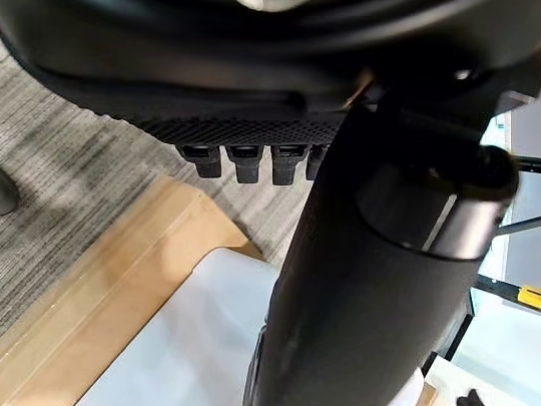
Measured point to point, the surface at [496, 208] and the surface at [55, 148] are 0.632 metres apart.
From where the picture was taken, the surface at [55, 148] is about 0.526 metres away.
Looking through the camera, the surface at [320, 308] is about 0.070 metres away.
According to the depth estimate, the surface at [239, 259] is 0.467 metres from the camera.
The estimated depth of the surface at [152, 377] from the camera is 0.396 metres.
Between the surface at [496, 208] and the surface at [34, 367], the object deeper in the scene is the surface at [34, 367].
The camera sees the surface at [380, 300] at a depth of 0.065 metres.
